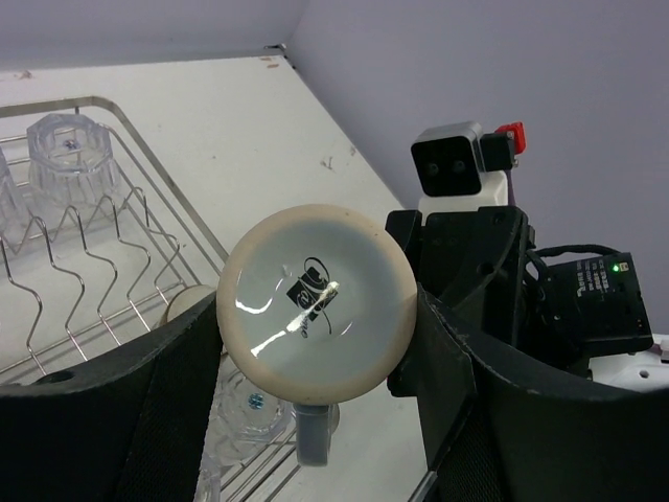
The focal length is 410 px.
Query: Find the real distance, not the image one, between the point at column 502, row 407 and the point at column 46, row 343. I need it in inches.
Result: 17.0 in
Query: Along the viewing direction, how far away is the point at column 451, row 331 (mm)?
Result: 105 mm
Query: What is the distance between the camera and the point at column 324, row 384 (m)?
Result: 0.122 m
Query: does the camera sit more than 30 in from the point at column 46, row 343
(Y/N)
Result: N
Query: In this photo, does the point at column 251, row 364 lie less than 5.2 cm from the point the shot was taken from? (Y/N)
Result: N
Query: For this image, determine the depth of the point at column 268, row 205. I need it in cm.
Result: 59.4 cm
